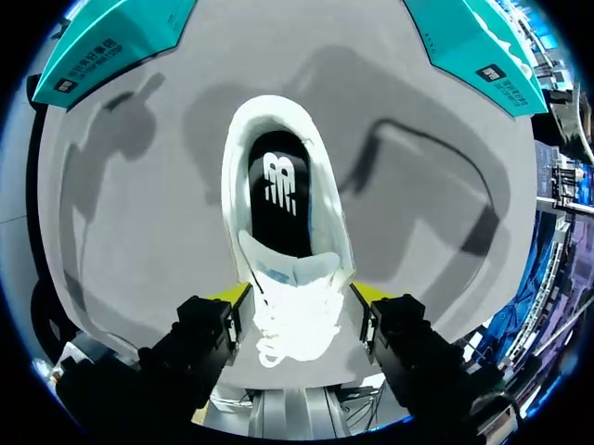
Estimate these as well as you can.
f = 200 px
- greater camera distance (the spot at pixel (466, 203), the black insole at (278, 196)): The spot at pixel (466, 203)
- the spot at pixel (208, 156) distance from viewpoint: 20.6cm
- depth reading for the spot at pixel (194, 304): 7.1cm
